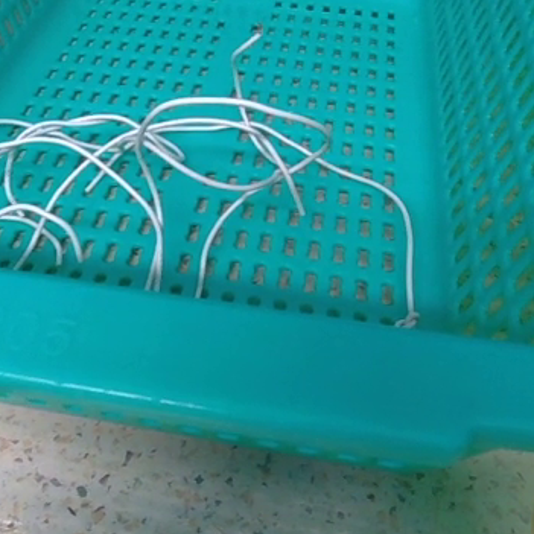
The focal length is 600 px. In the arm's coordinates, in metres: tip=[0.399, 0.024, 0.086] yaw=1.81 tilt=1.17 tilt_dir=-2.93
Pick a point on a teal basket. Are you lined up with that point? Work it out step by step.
Teal basket: at (505, 64)
Where the gripper would land if lowered straight down: (237, 501)
Gap right in the picture ≈ 0.097 m
Gap up in the picture ≈ 0.157 m
Picture right, in the arm's axes = (cos(yaw), sin(yaw)) = (cos(1.81), sin(1.81)) = (-0.237, 0.972)
Picture up, in the arm's axes = (-sin(yaw), cos(yaw)) = (-0.972, -0.237)
Move = gap right · picture right + gap up · picture up = 0.097 · (-0.237, 0.972) + 0.157 · (-0.972, -0.237) = (-0.176, 0.057) m
New position = tip + move = (0.399, 0.024) + (-0.176, 0.057) = (0.223, 0.081) m
Length of the move = √((-0.176)² + 0.057²) = 0.185 m
Lined up (within 0.02 m)? 0.185 ≥ 0.02, so no
